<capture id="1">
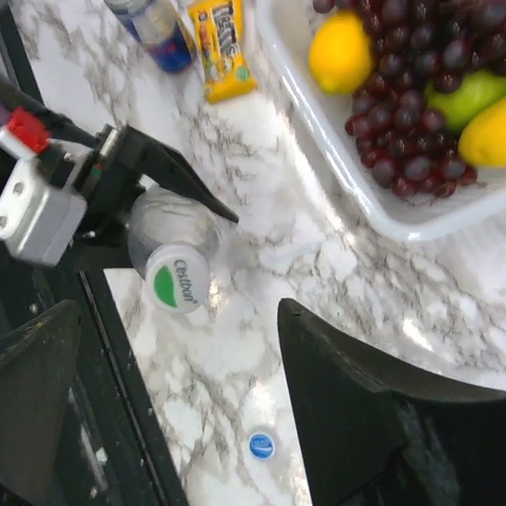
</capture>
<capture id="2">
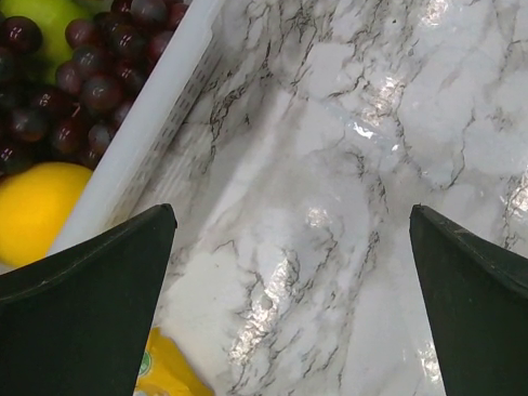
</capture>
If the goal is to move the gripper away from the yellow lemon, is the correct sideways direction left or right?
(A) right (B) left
(A) right
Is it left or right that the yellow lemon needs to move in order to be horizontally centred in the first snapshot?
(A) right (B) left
(B) left
